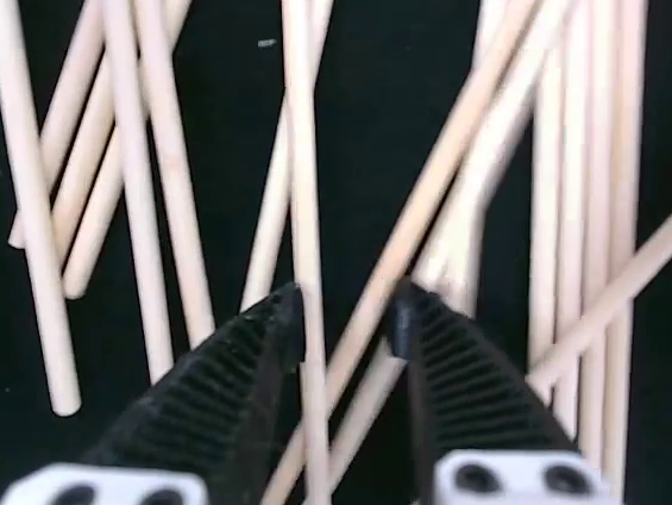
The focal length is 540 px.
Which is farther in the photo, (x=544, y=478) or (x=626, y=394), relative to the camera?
(x=626, y=394)

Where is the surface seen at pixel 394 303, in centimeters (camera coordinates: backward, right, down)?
(-12.1, 1.3, 1.1)

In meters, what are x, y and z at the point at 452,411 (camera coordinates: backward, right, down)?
(-0.092, 0.020, 0.027)

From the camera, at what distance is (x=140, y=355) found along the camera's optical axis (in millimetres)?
139

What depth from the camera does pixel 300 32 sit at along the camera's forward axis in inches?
4.53

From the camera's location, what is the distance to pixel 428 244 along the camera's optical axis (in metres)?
0.13

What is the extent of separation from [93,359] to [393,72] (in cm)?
10.2

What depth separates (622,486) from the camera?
14.8cm

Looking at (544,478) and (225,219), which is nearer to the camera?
(544,478)

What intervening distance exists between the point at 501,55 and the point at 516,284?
0.176 feet

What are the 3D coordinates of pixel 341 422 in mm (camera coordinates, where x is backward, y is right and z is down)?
(-144, 2, 44)

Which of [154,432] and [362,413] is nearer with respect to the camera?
[154,432]

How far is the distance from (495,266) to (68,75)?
0.11m

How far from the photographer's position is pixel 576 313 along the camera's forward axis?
133mm

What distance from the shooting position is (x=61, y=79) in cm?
11.9

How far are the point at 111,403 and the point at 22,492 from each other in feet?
0.23

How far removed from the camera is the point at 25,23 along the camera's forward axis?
0.387 feet

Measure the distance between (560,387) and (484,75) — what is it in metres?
0.08

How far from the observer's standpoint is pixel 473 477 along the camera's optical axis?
0.257ft

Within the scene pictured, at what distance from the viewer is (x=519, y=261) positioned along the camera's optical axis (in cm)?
13.1
